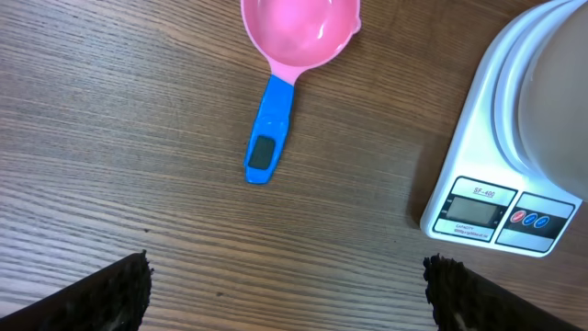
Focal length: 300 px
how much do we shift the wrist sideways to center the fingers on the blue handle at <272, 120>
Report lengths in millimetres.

About 15 mm to the left.

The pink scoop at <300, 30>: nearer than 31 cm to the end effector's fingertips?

yep

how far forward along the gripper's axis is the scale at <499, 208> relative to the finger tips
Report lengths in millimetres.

Around 152 mm forward.

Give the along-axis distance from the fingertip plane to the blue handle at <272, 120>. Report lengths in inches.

I'd say 5.2 in.

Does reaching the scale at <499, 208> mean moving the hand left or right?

Easy: right.

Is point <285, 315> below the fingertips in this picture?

Yep.

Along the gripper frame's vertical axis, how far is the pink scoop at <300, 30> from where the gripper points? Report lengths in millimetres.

The gripper should go 65 mm up.

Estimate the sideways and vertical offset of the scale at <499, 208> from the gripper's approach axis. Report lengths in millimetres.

Go 184 mm to the right and 79 mm down.

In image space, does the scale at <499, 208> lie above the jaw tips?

Yep.

